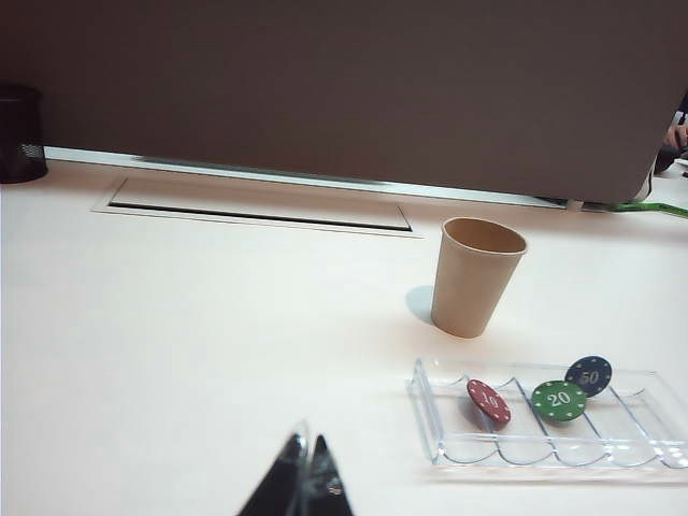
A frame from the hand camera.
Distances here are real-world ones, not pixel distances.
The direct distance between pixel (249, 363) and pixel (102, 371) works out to 10.0 cm.
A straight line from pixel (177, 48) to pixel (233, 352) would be 41.4 cm long.
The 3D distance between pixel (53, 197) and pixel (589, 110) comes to 72.0 cm.
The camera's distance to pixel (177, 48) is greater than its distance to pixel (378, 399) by 24.2 cm.
